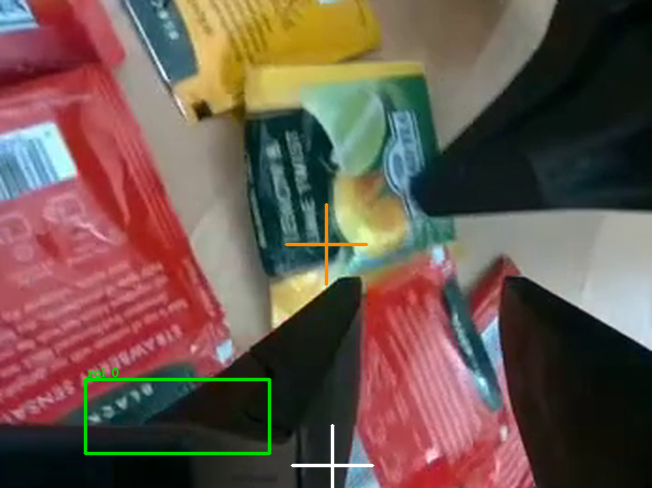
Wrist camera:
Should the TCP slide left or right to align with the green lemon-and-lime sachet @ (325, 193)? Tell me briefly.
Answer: The green lemon-and-lime sachet @ (325, 193)? left.
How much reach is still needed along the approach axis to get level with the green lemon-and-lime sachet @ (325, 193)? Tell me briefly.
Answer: The green lemon-and-lime sachet @ (325, 193) is 2.5 in ahead.
